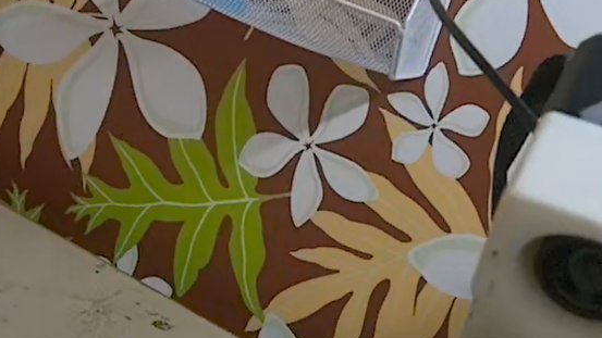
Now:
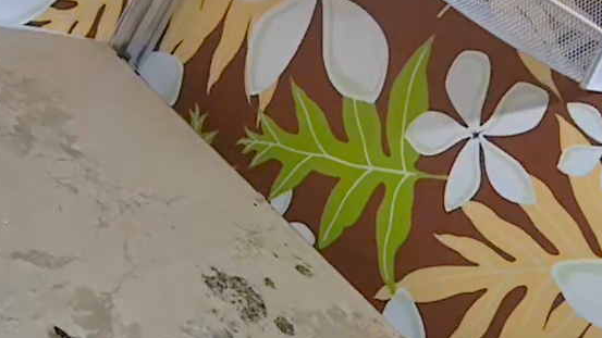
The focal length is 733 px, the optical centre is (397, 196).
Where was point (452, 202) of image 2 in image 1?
[300, 217]
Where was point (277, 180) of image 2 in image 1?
[118, 240]
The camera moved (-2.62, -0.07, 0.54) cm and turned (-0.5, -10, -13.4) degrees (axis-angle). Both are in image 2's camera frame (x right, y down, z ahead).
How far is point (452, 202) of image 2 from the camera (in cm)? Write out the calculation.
In image 1: (300, 217)
Lens distortion: small
Corrected for the turn = (300, 217) rotated by (0.5, 10, 13.4) degrees = (426, 202)
Parallax in x = 426 − 452 = -26 px
Pixels from centre = 426 − 397 = 29 px
Depth = (focal length × move right − pixels from centre × move ahead) / parallax = (733 × (-2.62) − 29 × 0.54) / (-26) = (-1920.46 − 15.66) / (-26) = -1936.12 / (-26) = 74.5 cm
